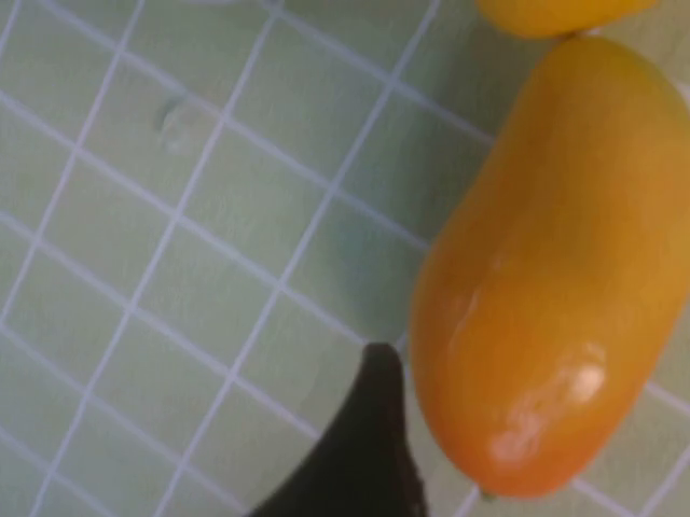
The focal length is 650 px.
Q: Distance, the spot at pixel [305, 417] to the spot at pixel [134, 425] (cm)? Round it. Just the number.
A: 7
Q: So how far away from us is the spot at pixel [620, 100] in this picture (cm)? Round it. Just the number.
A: 16
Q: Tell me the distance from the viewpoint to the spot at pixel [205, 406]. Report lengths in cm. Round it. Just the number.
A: 26
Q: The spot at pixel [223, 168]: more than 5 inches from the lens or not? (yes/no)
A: yes
